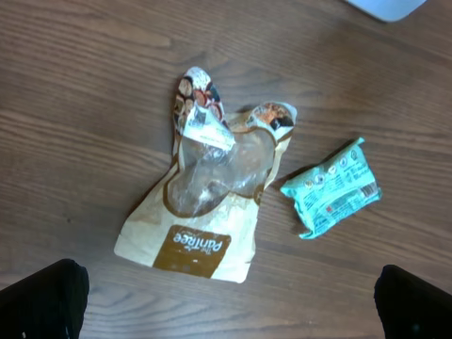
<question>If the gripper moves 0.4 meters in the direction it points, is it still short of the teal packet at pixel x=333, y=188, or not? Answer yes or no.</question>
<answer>no</answer>
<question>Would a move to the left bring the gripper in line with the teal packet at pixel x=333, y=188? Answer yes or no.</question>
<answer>no</answer>
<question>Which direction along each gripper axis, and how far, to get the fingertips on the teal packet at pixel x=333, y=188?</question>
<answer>right by 0.120 meters, down by 0.101 meters and forward by 0.235 meters</answer>
